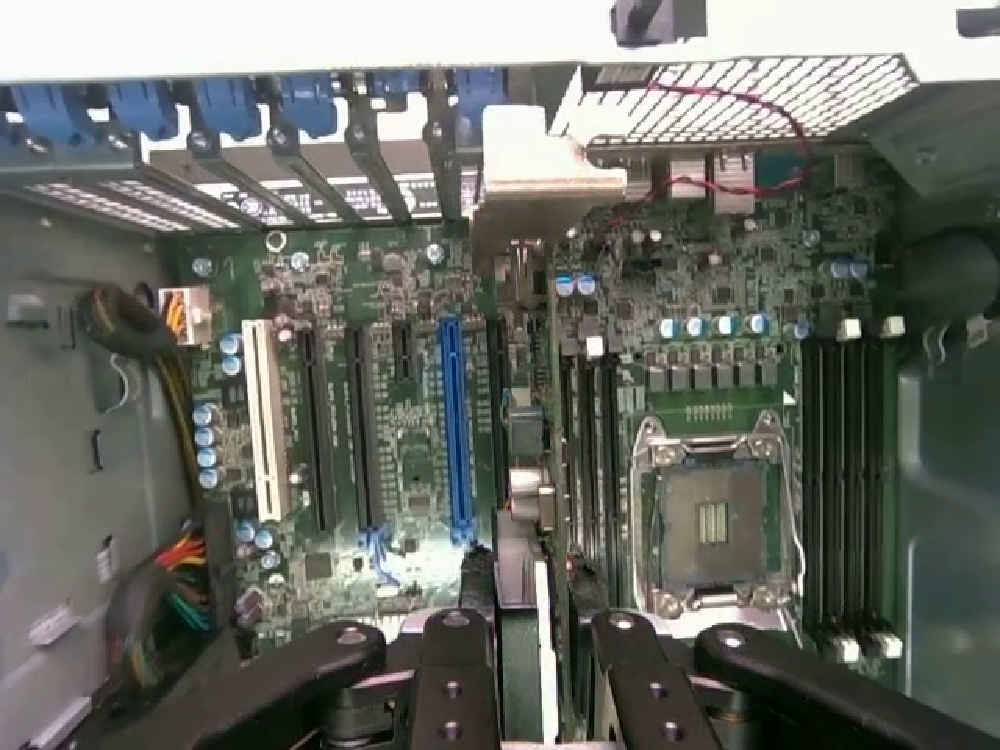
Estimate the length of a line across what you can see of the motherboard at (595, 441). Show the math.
True span ≈ 31.3 cm
Edge pixels: (200, 483), (890, 410)
Span in the image = √((890 − 200)² + (483 − 410)²) = 694 px
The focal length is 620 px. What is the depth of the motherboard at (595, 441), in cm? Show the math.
Distance from the camera = focal length × true span ÷ span in the image = 620 × 31.3 ÷ 694 = 28.0 cm
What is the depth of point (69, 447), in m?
0.20
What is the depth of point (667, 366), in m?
0.28
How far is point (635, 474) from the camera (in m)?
0.28
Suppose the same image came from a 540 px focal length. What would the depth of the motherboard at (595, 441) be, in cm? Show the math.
Distance from the camera = focal length × true span ÷ span in the image = 540 × 31.3 ÷ 694 = 24.4 cm
